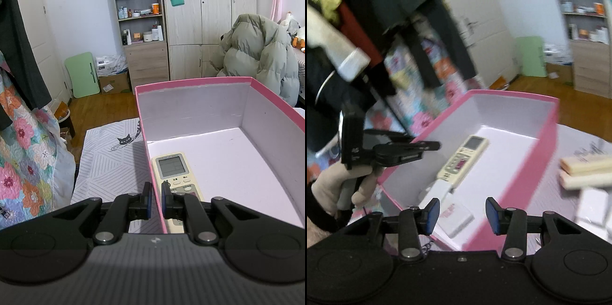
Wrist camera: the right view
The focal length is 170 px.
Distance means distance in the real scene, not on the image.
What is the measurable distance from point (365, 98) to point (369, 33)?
1.300 ft

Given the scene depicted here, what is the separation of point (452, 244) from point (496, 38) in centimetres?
225.0

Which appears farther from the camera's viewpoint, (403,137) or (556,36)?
(556,36)

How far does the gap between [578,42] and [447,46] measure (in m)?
1.406

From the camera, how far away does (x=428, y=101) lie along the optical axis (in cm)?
103.7

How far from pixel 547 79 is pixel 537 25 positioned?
0.760 metres

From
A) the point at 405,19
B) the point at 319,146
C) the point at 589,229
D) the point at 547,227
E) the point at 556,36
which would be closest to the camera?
the point at 547,227

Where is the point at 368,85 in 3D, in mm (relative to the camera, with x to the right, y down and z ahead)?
(-364, -272, 599)

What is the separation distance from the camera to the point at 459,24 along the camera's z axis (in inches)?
54.52

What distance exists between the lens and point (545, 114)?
0.304 meters

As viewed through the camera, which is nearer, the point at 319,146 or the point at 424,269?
the point at 424,269

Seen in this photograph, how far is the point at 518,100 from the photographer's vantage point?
1.077 ft

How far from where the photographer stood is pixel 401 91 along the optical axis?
87.4cm

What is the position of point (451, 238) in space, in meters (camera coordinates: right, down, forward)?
(-0.014, 0.145, 0.271)

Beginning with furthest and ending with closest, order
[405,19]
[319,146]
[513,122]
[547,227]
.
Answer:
[405,19] → [319,146] → [513,122] → [547,227]

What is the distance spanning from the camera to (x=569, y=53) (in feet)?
4.823

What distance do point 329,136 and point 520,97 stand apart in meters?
0.654

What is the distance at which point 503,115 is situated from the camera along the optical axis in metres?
0.386

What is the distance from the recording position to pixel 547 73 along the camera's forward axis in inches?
78.39

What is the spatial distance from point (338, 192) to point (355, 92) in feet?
1.452

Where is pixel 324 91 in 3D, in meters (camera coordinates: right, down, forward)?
(-0.485, -0.228, 0.464)

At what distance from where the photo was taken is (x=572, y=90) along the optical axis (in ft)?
5.356

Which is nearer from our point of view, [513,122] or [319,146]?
[513,122]
